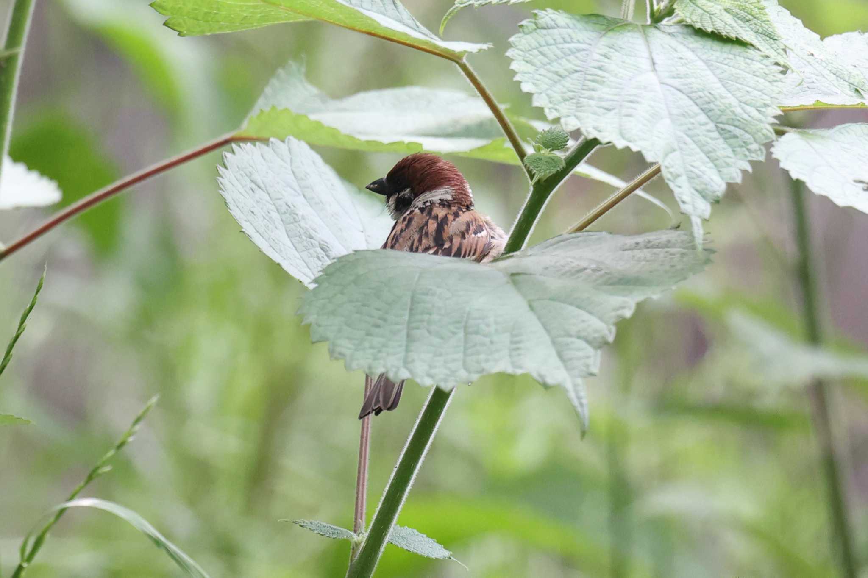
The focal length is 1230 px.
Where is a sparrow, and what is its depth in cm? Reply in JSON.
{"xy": [429, 231], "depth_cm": 47.5}
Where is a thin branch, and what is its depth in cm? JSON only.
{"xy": [362, 474], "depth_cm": 40.1}
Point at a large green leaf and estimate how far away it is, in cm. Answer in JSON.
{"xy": [389, 121], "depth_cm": 51.8}
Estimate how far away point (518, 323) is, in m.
0.353
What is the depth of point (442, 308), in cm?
35.9
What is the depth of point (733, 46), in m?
0.381
